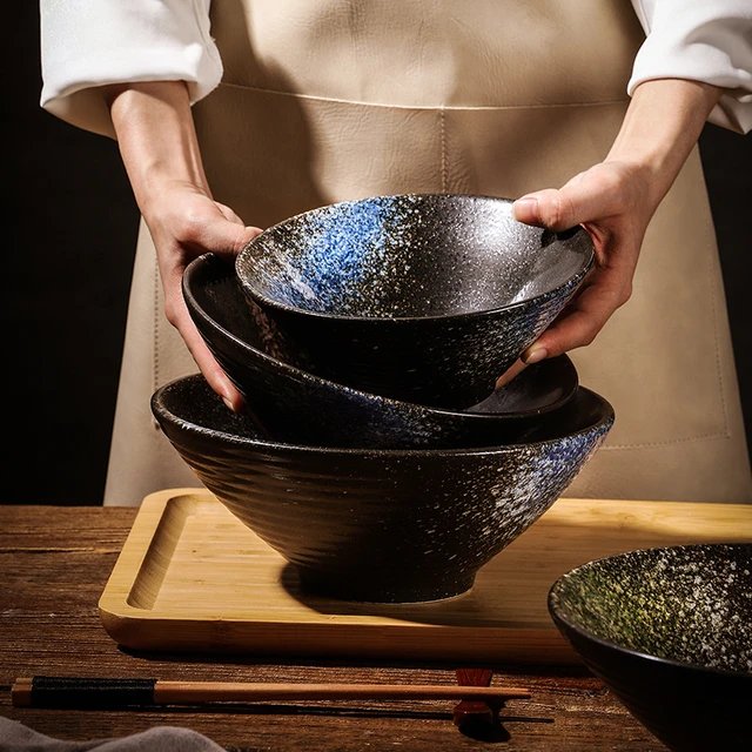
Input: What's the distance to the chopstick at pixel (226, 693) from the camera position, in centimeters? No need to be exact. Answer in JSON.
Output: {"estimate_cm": 71}
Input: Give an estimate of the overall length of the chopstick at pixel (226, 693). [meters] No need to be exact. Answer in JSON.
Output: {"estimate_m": 0.23}
